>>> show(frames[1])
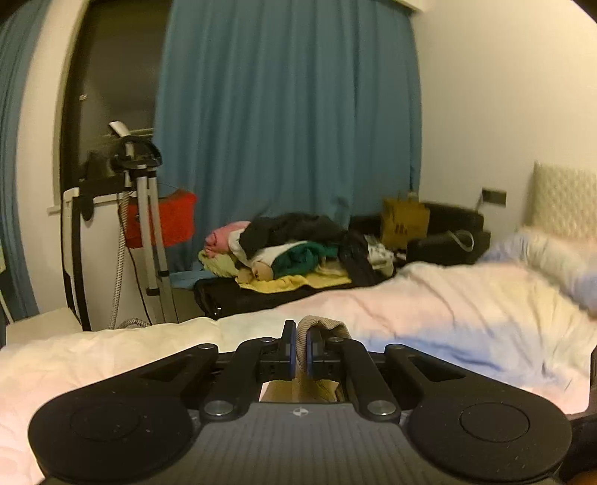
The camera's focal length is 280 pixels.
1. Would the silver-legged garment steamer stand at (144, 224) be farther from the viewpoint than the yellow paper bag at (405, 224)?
no
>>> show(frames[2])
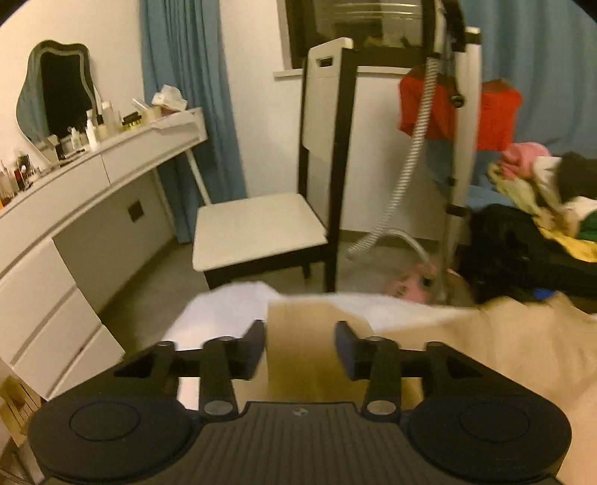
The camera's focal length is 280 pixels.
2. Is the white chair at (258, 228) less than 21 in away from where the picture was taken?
no
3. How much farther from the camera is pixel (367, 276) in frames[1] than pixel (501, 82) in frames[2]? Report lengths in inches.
26.0 in
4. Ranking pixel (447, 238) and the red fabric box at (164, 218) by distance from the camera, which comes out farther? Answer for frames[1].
pixel (447, 238)
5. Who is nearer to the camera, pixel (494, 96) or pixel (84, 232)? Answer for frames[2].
pixel (494, 96)
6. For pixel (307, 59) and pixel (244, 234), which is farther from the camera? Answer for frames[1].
pixel (307, 59)
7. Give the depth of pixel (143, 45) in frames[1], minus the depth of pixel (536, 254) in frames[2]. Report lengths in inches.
21.7 in
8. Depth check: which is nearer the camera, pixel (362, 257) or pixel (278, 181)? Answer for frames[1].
pixel (362, 257)
